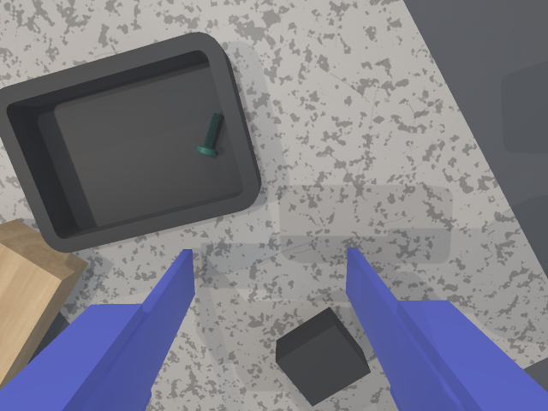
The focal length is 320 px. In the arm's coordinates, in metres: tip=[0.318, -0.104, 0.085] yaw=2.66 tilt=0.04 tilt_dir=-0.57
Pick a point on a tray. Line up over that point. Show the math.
Tray: at (130, 143)
Spot straight below the gripper: (270, 265)
Offset right in the picture ≈ -0.062 m
Offset up in the picture ≈ 0.059 m
Picture right, in the arm's axes = (cos(yaw), sin(yaw)) = (cos(2.66), sin(2.66)) = (-0.886, 0.463)
Picture up, in the arm's axes = (-sin(yaw), cos(yaw)) = (-0.463, -0.886)
Move = offset right × picture right + offset up × picture up = -0.062 × (-0.886, 0.463) + 0.059 × (-0.463, -0.886) = (0.028, -0.081) m
New position = tip + move = (0.318, -0.104) + (0.028, -0.081) = (0.346, -0.185) m
Length of the move = √(0.028² + (-0.081)²) = 0.086 m
Lined up before moving (within 0.02 m)? 0.086 ≥ 0.02, so no
